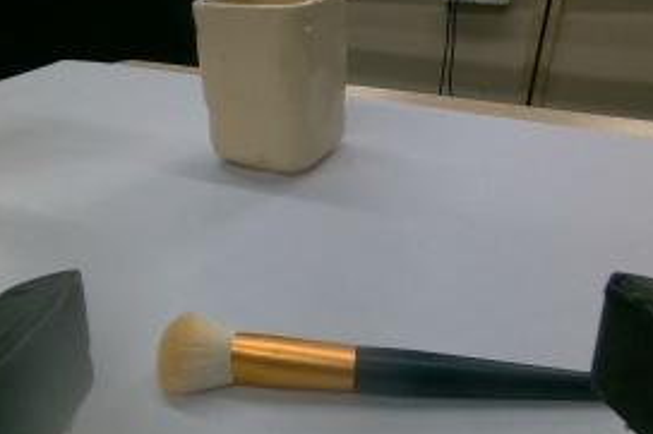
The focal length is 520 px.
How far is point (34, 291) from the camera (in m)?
0.077
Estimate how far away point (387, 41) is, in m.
1.507
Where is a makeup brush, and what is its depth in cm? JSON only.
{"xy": [212, 356], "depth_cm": 19.4}
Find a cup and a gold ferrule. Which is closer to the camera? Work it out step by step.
Cup: pixel (270, 25), depth ≈ 30.0 cm
Gold ferrule: pixel (277, 360), depth ≈ 19.4 cm
Comparison: 19.4 < 30.0
Closer: gold ferrule
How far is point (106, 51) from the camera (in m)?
1.143
